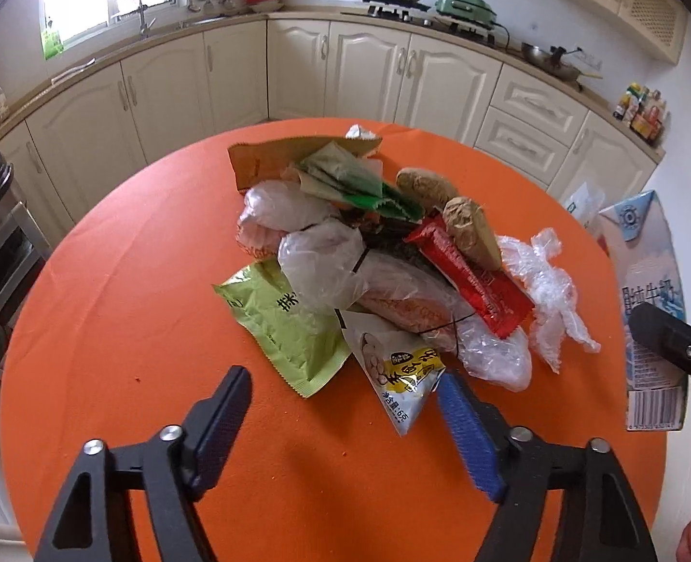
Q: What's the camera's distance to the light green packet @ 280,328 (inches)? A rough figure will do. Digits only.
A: 6
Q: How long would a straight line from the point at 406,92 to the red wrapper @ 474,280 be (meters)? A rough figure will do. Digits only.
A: 1.37
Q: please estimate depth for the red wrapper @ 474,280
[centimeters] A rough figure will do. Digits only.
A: 13
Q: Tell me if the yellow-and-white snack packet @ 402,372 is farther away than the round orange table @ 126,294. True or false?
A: false
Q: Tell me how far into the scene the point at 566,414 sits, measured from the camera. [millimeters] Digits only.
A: 136
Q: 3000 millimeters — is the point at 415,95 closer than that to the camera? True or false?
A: true
